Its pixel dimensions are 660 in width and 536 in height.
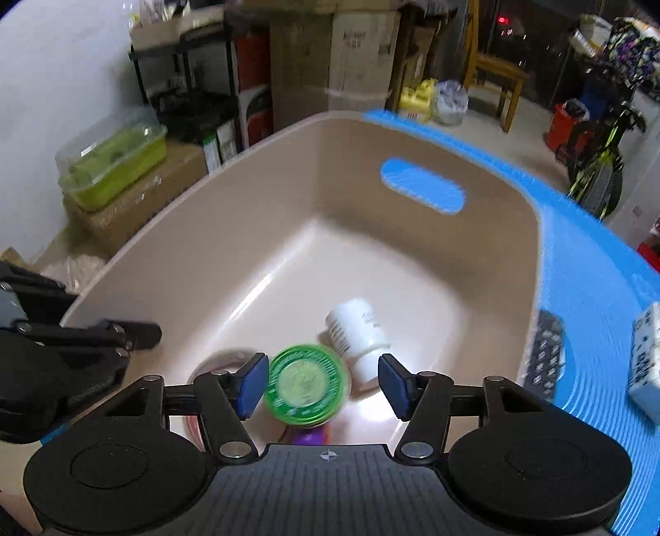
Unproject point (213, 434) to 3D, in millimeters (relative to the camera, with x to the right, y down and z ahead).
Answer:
(-26, 33, 62)

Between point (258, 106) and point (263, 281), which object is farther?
point (258, 106)

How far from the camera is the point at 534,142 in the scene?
153.3 centimetres

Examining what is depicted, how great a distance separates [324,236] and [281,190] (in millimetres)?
79

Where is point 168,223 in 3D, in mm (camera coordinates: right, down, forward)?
(-97, -41, 168)

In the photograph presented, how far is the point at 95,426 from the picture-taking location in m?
0.05

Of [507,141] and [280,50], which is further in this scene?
[507,141]

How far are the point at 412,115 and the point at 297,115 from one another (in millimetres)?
646

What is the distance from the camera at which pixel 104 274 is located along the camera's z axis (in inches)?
5.45

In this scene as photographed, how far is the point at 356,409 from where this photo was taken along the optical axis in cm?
22.1

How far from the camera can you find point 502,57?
191.2 centimetres

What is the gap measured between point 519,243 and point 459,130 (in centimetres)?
163.1

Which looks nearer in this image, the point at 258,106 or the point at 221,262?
the point at 221,262

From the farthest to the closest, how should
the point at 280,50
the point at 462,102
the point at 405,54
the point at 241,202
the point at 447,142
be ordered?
the point at 462,102
the point at 405,54
the point at 280,50
the point at 447,142
the point at 241,202

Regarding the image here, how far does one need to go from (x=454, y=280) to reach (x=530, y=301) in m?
0.14

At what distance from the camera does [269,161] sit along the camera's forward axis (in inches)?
8.71

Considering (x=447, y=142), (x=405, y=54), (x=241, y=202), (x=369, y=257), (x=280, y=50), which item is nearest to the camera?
(x=241, y=202)

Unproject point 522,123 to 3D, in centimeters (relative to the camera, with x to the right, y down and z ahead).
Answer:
(145.8, -125.2, 170.5)

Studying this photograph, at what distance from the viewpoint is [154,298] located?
0.600ft

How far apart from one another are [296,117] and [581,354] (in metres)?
1.01

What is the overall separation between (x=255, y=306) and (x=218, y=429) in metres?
0.21

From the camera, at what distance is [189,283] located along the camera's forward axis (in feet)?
0.68

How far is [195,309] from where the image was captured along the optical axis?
0.23 m
